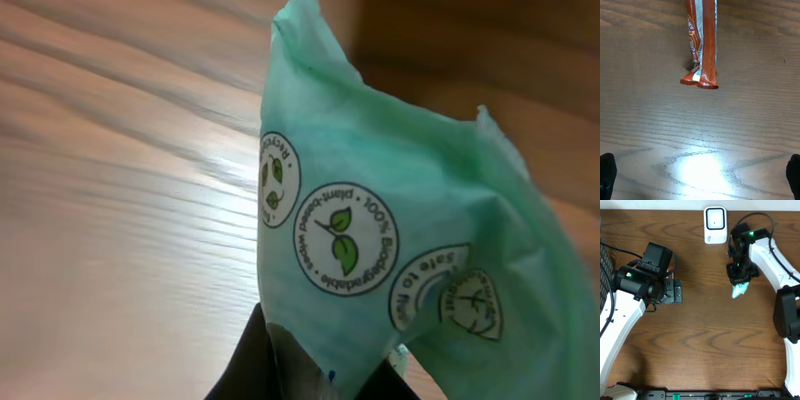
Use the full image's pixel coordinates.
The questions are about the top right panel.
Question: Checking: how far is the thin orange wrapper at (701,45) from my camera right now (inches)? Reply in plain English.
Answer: The thin orange wrapper at (701,45) appears at a camera distance of 8.9 in.

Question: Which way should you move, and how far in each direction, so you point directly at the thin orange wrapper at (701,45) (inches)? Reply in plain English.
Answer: In the wrist camera view, aligning the jaws with the thin orange wrapper at (701,45) takes a move of 0.1 in right and 1.4 in up.

